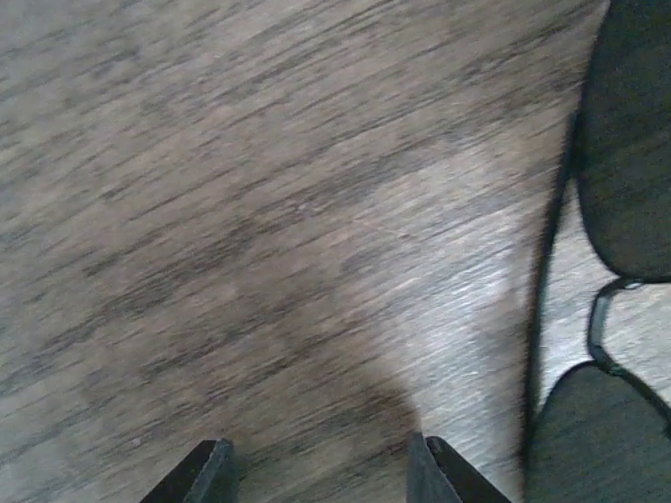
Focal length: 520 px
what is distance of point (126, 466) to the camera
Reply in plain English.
From the lens, point (126, 466) is about 0.09 m away.
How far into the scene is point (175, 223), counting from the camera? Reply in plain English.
In this image, the depth of point (175, 223) is roughly 0.09 m.
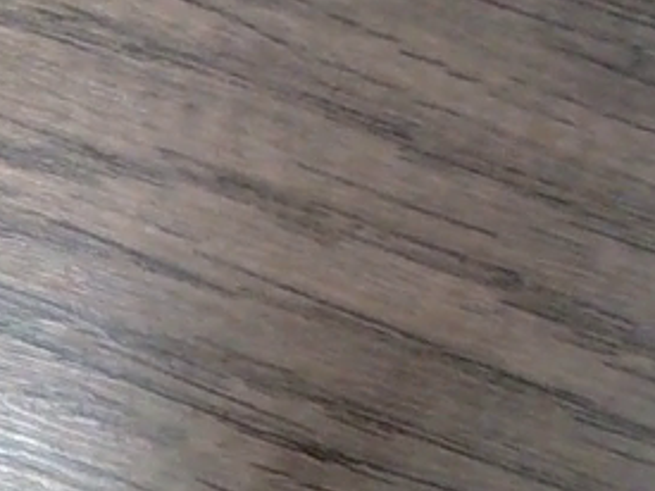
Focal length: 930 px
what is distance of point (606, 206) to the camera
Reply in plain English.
From the lens, point (606, 206) is about 0.09 m away.
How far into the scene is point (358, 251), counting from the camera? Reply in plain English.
In this image, the depth of point (358, 251) is roughly 0.09 m.
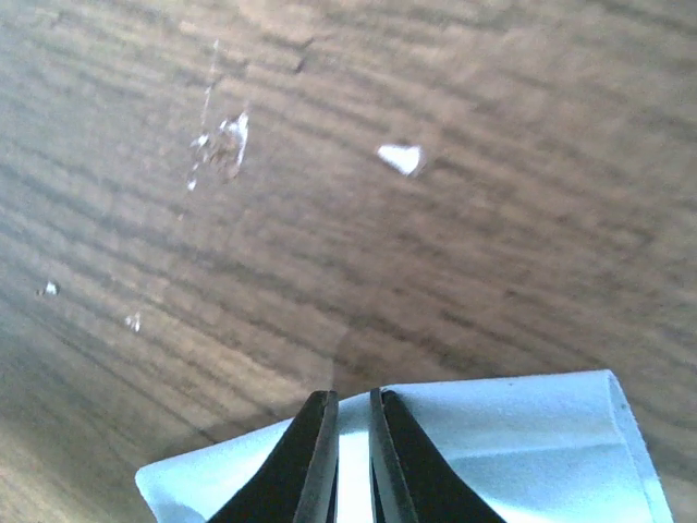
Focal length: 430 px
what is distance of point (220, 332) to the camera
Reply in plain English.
From the lens, point (220, 332) is about 0.11 m away.
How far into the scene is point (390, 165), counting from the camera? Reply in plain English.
In this image, the depth of point (390, 165) is roughly 0.08 m.
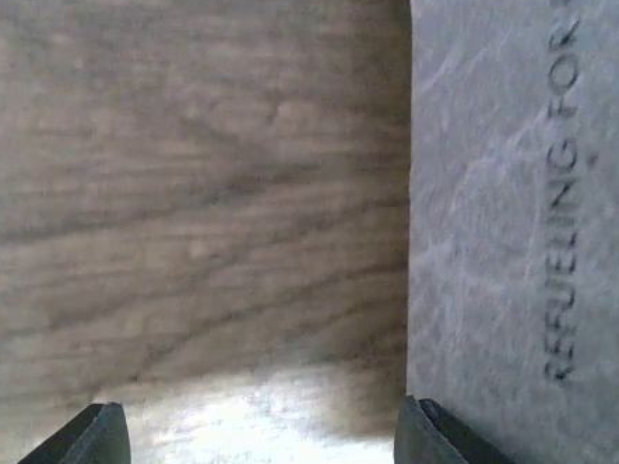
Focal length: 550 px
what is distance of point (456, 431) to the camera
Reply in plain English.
From the lens, point (456, 431) is about 0.08 m away.
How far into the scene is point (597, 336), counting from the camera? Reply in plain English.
In this image, the depth of point (597, 336) is roughly 0.07 m.
